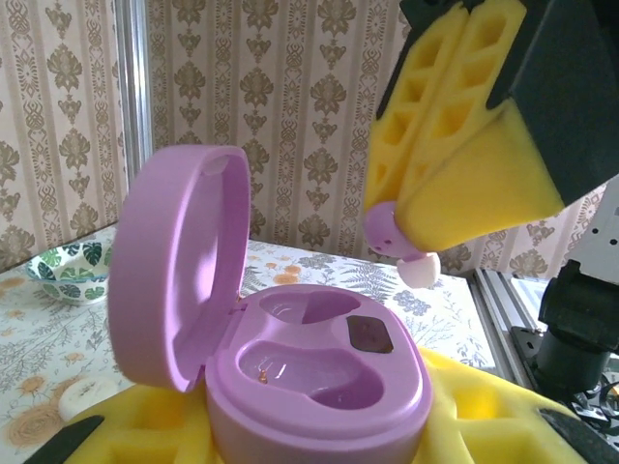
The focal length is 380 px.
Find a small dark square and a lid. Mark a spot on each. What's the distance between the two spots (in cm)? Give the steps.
Small dark square: pixel (368, 333), depth ≈ 7.7 cm
Lid: pixel (191, 308), depth ≈ 7.9 cm
Offset across the image ≈ 3.7 cm
Depth offset = 7.9 - 7.7 = 0.2 cm
Total distance = √(offset across the image² + depth offset²) = √(3.7² + 0.2²) = 3.7 cm
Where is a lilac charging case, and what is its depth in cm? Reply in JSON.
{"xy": [312, 372], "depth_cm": 6.9}
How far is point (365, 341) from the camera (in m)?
0.074
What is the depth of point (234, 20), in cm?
69.1
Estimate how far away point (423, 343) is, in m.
0.494
